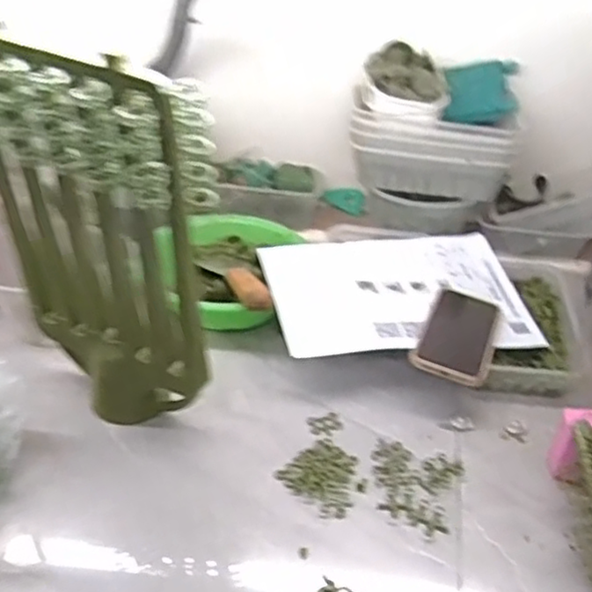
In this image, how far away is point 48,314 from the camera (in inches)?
27.48

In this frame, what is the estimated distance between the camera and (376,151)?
903 millimetres

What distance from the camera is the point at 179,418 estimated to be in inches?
27.18

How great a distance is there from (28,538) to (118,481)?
9.3cm

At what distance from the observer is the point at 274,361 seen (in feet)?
2.502

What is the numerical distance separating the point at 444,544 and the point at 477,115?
0.619 m

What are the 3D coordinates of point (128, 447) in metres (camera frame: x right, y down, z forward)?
(-0.165, 0.153, 0.663)

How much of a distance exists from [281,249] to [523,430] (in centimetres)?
37.4

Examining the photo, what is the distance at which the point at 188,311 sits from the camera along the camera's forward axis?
591 millimetres

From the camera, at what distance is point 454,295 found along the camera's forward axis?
0.786m

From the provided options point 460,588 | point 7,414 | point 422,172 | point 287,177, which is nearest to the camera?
point 460,588

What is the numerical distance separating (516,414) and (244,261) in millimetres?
383

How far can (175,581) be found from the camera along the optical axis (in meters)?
0.516

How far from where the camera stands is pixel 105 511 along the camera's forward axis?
0.596 meters

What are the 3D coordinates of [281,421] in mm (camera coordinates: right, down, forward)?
(-14, 133, 685)

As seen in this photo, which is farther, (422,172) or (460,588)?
(422,172)

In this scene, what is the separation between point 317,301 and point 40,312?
0.929 feet

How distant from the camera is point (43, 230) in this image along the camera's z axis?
2.119 ft

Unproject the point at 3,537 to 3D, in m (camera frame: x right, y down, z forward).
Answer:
(-0.250, 0.208, 0.568)

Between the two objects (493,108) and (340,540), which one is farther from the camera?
(493,108)

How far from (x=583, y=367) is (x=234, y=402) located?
0.369 meters

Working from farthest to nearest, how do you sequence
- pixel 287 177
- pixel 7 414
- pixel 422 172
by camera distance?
pixel 287 177 → pixel 422 172 → pixel 7 414

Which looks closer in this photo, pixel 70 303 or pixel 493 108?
pixel 70 303
